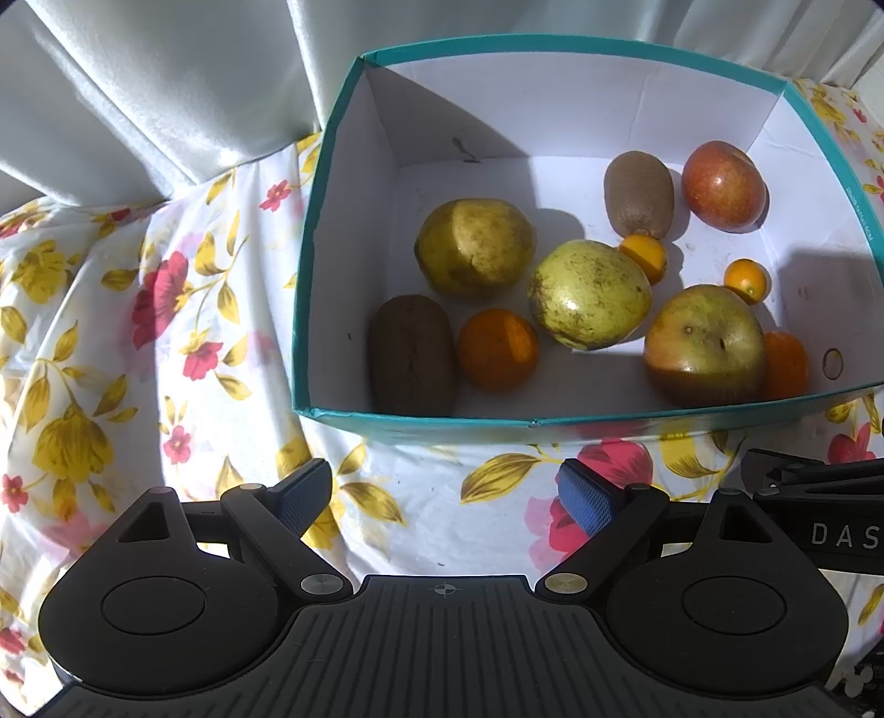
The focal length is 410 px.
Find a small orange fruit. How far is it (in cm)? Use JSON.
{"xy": [498, 352], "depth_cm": 19.9}
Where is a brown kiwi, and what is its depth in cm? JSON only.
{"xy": [640, 193], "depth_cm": 21.0}
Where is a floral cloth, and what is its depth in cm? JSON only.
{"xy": [145, 325], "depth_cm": 27.7}
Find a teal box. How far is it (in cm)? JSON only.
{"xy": [523, 120], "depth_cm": 23.1}
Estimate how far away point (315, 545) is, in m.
0.21
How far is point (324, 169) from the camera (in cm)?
15.9
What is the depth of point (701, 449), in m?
0.20
